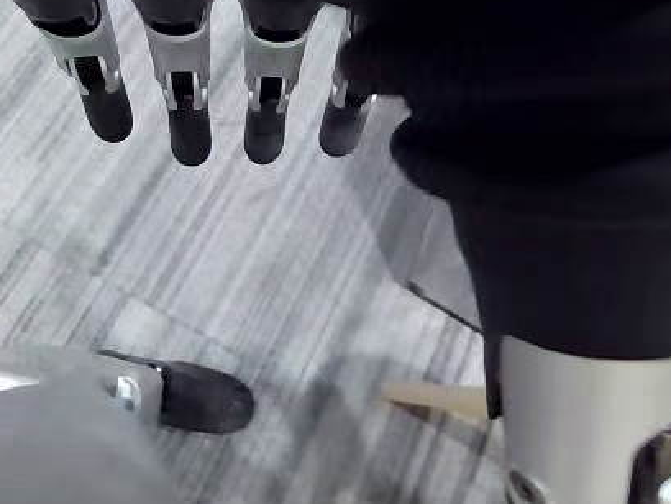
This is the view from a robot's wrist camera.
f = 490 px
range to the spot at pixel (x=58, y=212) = 53.1 cm
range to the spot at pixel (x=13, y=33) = 55.6 cm
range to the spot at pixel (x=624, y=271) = 4.7 cm
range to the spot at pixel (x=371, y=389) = 60.0 cm
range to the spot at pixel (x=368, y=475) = 58.0 cm
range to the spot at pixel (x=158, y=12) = 10.4 cm
